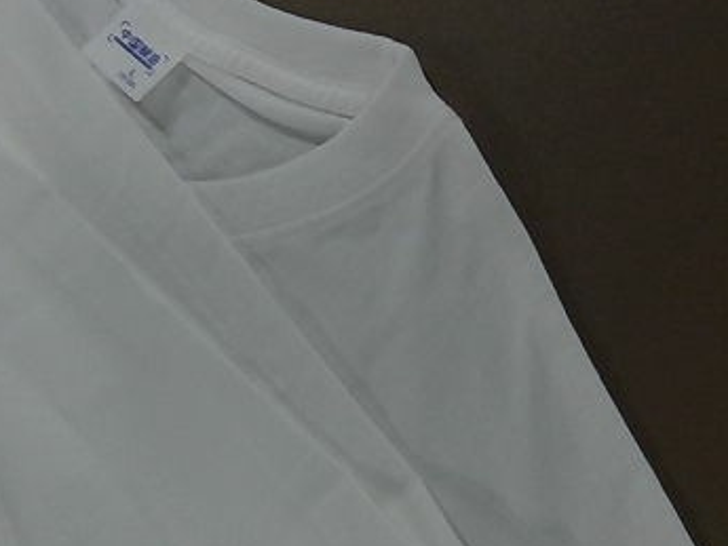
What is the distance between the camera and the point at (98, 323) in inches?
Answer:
13.5
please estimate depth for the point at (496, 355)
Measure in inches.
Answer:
11.9
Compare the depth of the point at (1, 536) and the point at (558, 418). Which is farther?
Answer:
point at (1, 536)
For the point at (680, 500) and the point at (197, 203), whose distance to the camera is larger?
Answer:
point at (197, 203)
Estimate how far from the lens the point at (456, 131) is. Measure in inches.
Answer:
12.0
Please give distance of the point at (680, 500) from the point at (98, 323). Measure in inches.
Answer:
7.8
